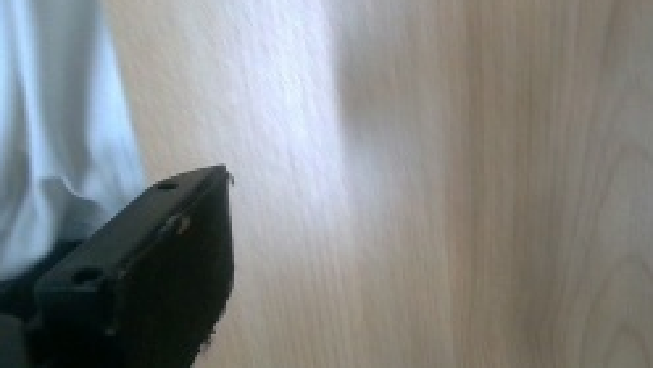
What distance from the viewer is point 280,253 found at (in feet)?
0.529

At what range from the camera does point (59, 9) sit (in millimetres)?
178

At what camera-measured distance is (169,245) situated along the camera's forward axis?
0.078 m

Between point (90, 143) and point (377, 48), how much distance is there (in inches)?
4.81

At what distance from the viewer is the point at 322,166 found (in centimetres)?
15.0

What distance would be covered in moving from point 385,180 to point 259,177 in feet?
0.110

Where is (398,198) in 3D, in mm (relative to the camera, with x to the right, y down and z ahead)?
(19, 4, 148)

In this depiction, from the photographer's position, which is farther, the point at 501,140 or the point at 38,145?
the point at 38,145

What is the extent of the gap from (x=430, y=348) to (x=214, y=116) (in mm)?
87

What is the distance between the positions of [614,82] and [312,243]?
87 millimetres

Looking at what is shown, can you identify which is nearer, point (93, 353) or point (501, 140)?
point (93, 353)

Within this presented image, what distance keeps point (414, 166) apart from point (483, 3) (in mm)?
43

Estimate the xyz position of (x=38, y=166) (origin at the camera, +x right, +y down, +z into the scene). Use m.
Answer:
(-0.098, -0.006, 0.210)

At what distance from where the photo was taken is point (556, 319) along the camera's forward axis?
0.150 m

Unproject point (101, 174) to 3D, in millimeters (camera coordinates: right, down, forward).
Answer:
(-81, -4, 222)

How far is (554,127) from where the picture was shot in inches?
5.22

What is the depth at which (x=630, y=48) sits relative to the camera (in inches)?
4.82

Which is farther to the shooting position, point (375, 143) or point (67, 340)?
point (375, 143)

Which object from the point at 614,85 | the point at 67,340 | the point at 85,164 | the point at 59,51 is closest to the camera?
the point at 67,340

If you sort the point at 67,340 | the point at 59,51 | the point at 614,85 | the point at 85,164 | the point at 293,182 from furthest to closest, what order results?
the point at 85,164
the point at 59,51
the point at 293,182
the point at 614,85
the point at 67,340

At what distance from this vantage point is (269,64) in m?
0.143

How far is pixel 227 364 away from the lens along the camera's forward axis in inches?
7.03
